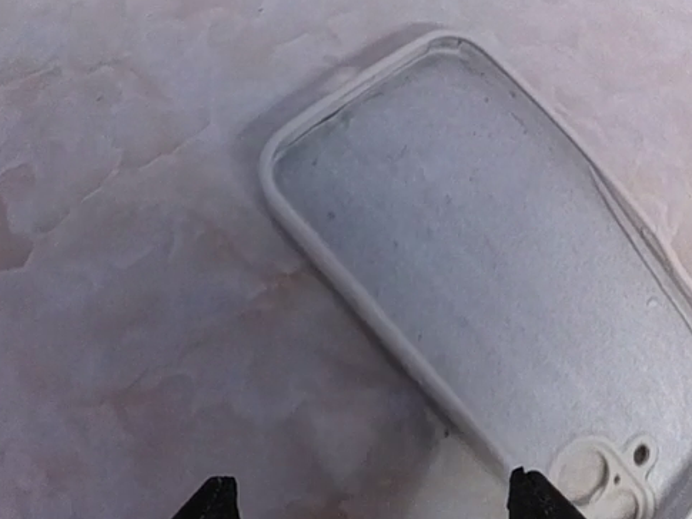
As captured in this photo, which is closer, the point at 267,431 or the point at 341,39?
the point at 267,431

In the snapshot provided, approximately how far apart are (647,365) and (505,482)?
51mm

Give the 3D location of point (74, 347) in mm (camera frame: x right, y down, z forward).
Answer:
(-69, 22, 115)

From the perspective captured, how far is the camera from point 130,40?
13.4 centimetres

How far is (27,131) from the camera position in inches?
4.95

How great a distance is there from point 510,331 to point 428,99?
66mm

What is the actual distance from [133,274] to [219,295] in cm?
2.3

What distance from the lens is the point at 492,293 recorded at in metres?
0.123

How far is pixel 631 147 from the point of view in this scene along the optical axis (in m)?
0.138

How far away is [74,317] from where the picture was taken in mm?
116

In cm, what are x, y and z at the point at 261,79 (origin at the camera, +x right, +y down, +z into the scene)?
(-2.4, -5.0, 13.3)

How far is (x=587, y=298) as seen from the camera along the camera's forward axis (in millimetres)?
124

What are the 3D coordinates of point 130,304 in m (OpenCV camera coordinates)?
(-0.054, 0.011, 0.118)

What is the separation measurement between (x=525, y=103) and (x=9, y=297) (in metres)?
0.155

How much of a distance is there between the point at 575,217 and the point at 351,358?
72mm

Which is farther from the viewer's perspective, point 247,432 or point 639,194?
point 639,194

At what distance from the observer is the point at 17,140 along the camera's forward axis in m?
0.125

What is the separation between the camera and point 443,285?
4.82 inches

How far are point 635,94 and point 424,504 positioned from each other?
0.465 feet

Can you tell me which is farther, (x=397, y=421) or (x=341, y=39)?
(x=341, y=39)

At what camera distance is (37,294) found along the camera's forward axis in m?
0.117
